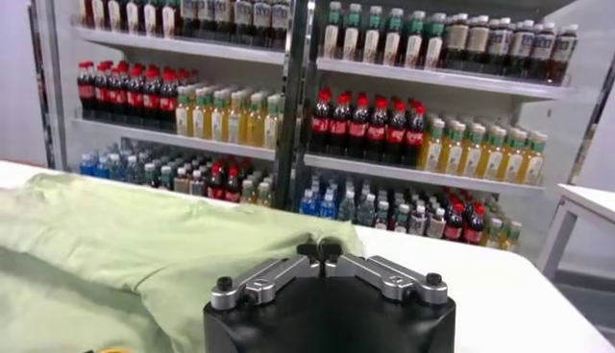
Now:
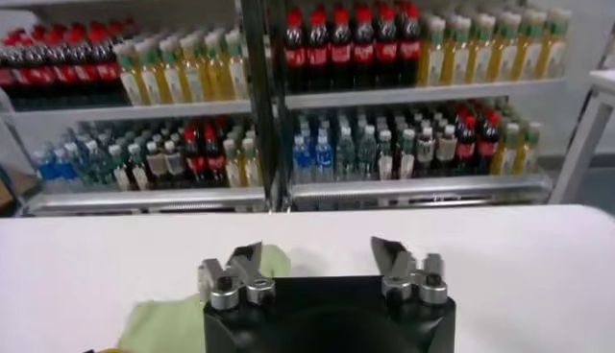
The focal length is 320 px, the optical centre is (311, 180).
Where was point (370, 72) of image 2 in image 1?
[379, 149]
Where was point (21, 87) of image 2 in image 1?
[96, 102]
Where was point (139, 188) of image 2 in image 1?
hidden
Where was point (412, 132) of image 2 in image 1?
[407, 207]
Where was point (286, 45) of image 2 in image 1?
[314, 114]
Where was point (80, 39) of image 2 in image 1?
[154, 77]
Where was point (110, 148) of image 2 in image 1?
[147, 165]
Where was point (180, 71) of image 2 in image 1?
[224, 116]
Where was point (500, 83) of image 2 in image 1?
[486, 181]
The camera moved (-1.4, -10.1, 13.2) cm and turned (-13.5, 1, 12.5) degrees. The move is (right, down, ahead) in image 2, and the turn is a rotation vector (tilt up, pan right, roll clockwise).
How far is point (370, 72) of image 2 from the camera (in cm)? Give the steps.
Match in image 1: (379, 149)
Lens distortion: small
With the camera's turn undone = (379, 149) rotated by (13.5, -1, -12.5) degrees = (360, 56)
Disparity in y = 56 - 72 = -16 px
Pixels from centre = 56 - 180 = -124 px
Depth = (focal length * move down - pixels from centre * move ahead) / disparity = (320 * (-10.1) - (-124) * 13.2) / (-16) = (-3232 - (-1636.8)) / (-16) = -1595.2 / (-16) = 99.7 cm
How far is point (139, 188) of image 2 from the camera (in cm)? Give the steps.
Match in image 1: hidden, so can't triangulate
Depth by eye: about 123.8 cm
